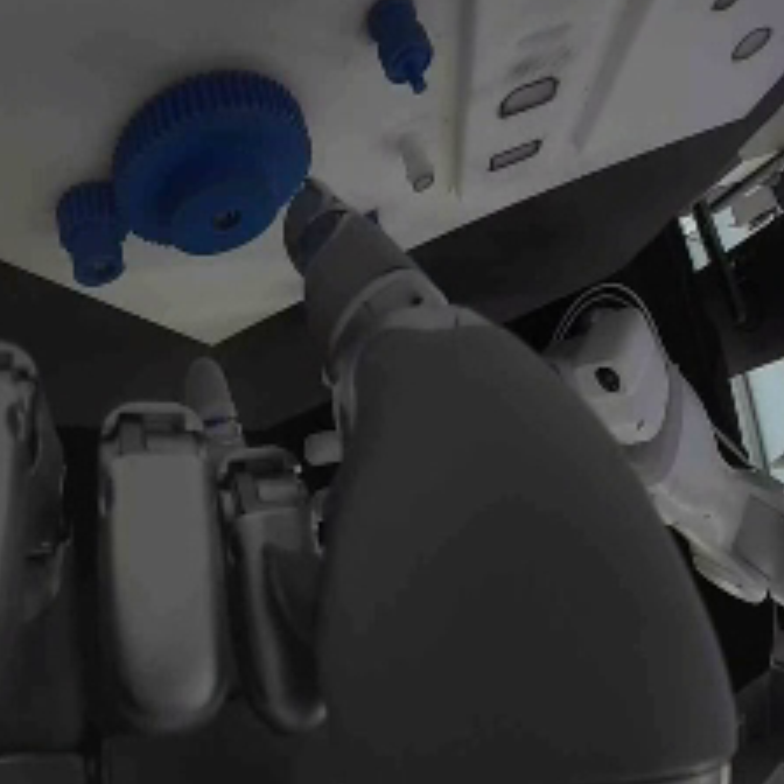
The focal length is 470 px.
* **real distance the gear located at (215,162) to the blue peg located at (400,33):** 56 mm.
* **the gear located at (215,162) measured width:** 56 mm.
